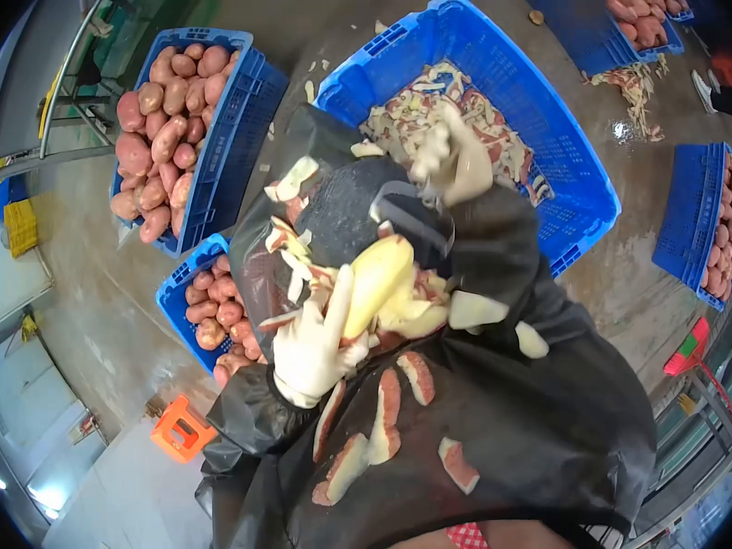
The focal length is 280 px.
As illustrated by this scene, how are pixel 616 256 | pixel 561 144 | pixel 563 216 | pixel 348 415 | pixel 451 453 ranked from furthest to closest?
pixel 616 256 > pixel 563 216 > pixel 561 144 > pixel 348 415 > pixel 451 453

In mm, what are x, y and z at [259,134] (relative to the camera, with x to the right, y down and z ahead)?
(-314, -408, 706)

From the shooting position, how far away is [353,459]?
0.210 meters

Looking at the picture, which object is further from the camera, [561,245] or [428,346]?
[561,245]

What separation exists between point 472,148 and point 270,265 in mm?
320

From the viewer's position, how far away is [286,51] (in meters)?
0.686

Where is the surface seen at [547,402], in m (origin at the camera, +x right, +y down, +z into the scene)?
(0.129, 0.092, 0.154)

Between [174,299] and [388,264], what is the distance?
0.729 metres

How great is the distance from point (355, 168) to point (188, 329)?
708 mm

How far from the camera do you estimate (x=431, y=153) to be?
0.858ft

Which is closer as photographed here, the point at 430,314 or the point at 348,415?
the point at 348,415

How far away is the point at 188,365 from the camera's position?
4.137 ft

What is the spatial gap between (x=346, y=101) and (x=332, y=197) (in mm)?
310

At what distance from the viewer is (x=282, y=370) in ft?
0.940

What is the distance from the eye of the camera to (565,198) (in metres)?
0.599

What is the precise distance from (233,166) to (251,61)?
0.979ft

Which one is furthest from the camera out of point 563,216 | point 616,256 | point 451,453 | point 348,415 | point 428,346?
point 616,256

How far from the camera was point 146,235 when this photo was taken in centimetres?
54.7

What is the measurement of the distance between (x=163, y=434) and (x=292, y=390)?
155.1 cm

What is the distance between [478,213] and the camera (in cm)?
26.0

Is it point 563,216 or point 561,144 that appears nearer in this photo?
point 561,144

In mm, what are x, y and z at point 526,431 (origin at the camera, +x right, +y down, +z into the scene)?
(107, 107, 145)

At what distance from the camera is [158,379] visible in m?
1.345
